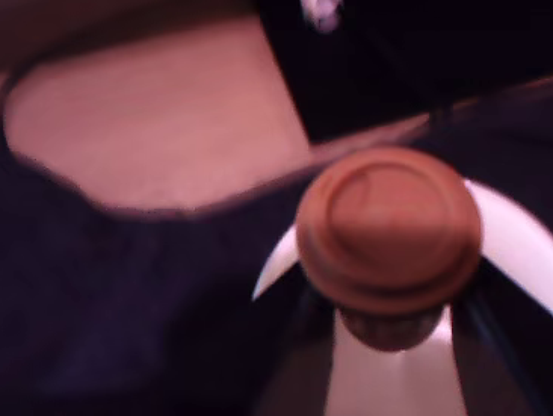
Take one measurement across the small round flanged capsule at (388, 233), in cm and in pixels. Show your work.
Actual span ≈ 2.9 cm
Edges: (381, 149), (396, 318)
Span in the image = √((396 - 381)² + (318 - 149)²) = 170 px
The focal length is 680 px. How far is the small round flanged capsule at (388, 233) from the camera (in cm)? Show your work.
Depth = focal length × actual span / span in the image = 680 × 2.9 / 170 = 11.6 cm
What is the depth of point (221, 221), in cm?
25.2
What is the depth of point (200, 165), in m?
0.286
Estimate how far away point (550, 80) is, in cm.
31.2
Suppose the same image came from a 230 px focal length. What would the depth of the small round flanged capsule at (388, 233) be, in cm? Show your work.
Depth = focal length × actual span / span in the image = 230 × 2.9 / 170 = 3.9 cm
